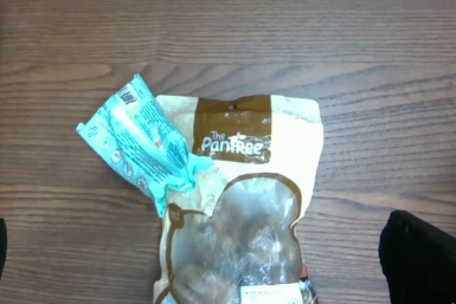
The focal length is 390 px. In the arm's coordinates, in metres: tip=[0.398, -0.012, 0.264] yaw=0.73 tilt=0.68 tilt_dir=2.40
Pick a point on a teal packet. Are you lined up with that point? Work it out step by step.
Teal packet: pixel (129, 134)
Going straight down, the gripper lands at: (202, 195)
Gap right in the image ≈ -0.062 m
Gap up in the image ≈ 0.052 m
Image right, in the arm's axes = (cos(yaw), sin(yaw)) = (cos(0.73), sin(0.73)) = (0.745, 0.667)
Image up, in the arm's axes = (-sin(yaw), cos(yaw)) = (-0.667, 0.745)
Move = gap right * image right + gap up * image up = -0.062 * (0.745, 0.667) + 0.052 * (-0.667, 0.745) = (-0.081, -0.003) m
New position = tip + move = (0.398, -0.012) + (-0.081, -0.003) = (0.317, -0.015) m
Length of the move = sqrt((-0.081)^2 + (-0.003)^2) = 0.081 m
Lined up (within 0.02 m)? 0.081 >= 0.02, so no
